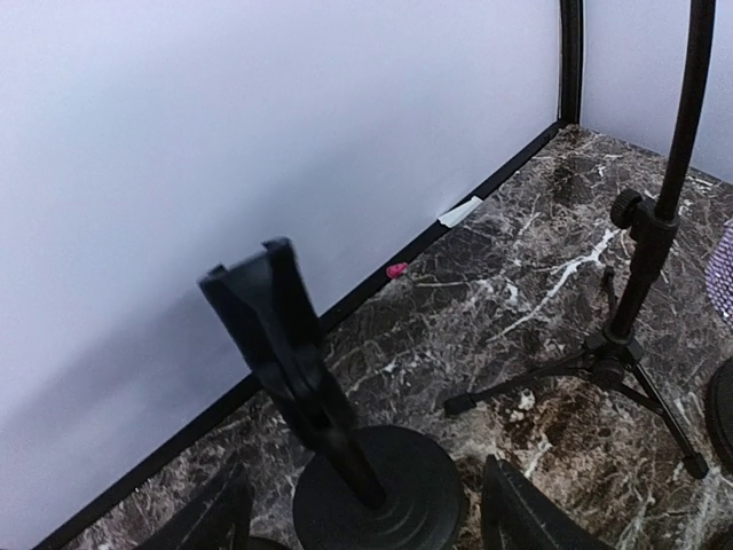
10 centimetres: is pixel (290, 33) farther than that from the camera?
yes
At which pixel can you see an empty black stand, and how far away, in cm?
(276, 332), 13.5 centimetres
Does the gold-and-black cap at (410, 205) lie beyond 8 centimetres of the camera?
not in the image
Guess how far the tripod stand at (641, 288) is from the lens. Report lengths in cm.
17.5
